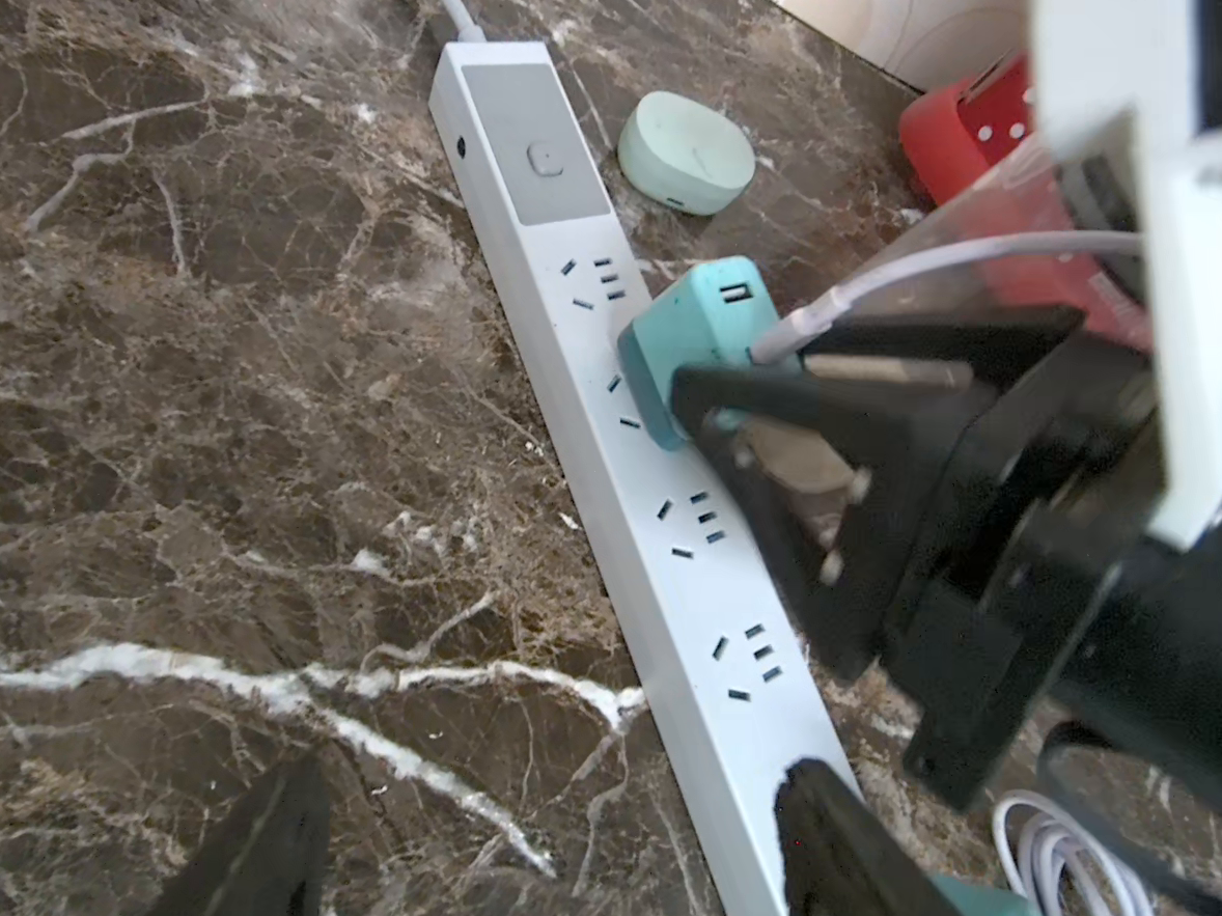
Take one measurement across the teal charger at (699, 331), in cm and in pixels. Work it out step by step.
True size ~ 5.4 cm
Edge pixels: (637, 407), (754, 265)
Size in the image = sqrt((754 - 637)**2 + (407 - 265)**2) = 184 px
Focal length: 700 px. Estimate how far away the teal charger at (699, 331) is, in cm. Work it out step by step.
Distance = focal length * true size / size in the image = 700 * 5.4 / 184 = 20.5 cm
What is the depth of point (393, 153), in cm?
27.0
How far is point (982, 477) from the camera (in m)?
0.122
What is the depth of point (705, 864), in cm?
21.8
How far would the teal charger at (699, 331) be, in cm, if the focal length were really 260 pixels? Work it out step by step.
Distance = focal length * true size / size in the image = 260 * 5.4 / 184 = 7.6 cm
